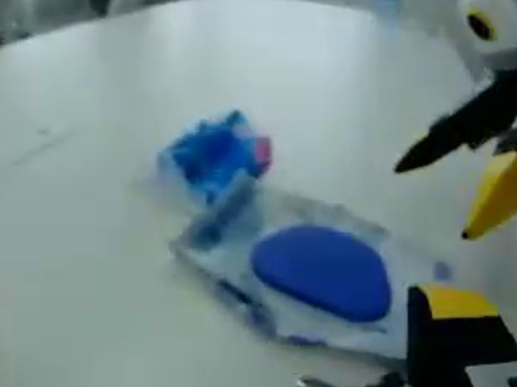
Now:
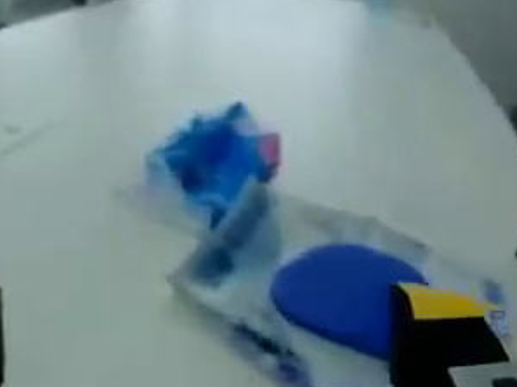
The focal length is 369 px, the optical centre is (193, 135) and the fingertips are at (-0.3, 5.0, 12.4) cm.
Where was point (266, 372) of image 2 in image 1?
[240, 316]
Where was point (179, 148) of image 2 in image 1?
[184, 147]
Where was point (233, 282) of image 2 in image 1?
[221, 249]
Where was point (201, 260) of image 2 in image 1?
[197, 232]
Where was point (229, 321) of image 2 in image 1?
[215, 278]
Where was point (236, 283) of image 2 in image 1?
[224, 250]
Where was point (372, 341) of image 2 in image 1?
[332, 301]
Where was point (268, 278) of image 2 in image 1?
[249, 248]
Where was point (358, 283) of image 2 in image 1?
[322, 256]
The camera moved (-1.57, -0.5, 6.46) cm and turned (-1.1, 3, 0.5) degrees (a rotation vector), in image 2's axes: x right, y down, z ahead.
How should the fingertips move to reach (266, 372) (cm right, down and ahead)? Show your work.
Match in image 1: (240, 316)
Lens distortion: too large to triangulate
Depth by eye: about 15.8 cm
Right of the camera: about 3.7 cm
Down from the camera: about 12.1 cm
From the fingertips = (right, down, depth) - fingertips = (3.7, 12.1, 15.8) - (-0.3, 5.0, 12.4) = (4.0, 7.1, 3.4) cm
Between the fingers? no
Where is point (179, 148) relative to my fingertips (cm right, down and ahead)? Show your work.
Match in image 1: (184, 147)
Lens distortion: small
With the camera's turn undone = (184, 147) rotated by (1.1, -3, -0.5) degrees = (165, 140)
Disparity in x = 165 - 179 = -14 px
Pixels from centre = 165 - 193 = -28 px
Depth = (focal length * move right - pixels from centre * move ahead) / disparity = (369 * (-1.57) - (-28) * 6.46) / (-14) = (-579.33 - (-180.88)) / (-14) = -398.45 / (-14) = 28.5 cm
Right of the camera = (x - centre x) * depth / focal length = (179 - 193) * 28.5 / 369 = -1.1 cm
Down from the camera = (y - centre y) * depth / focal length = (148 - 135) * 28.5 / 369 = 1.0 cm
From the fingertips = (right, down, depth) - fingertips = (-1.1, 1.0, 28.5) - (-0.3, 5.0, 12.4) = (-0.8, -4.0, 16.1) cm
Between the fingers? no
